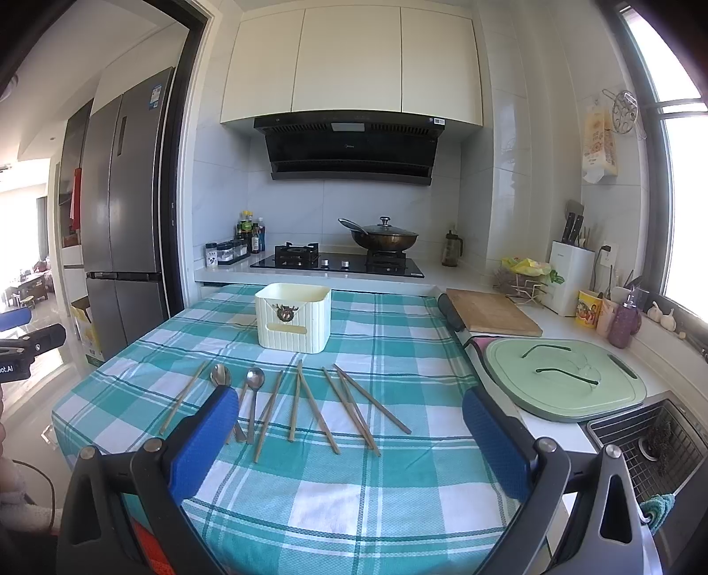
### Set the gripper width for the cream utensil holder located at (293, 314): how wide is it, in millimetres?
roughly 170mm

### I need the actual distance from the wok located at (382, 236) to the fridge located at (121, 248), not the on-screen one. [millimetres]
Just about 1323mm.

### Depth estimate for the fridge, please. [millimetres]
Looks like 1018mm.

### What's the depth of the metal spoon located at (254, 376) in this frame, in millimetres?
The metal spoon located at (254, 376) sits about 482mm away.

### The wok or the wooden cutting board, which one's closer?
The wooden cutting board is closer to the camera.

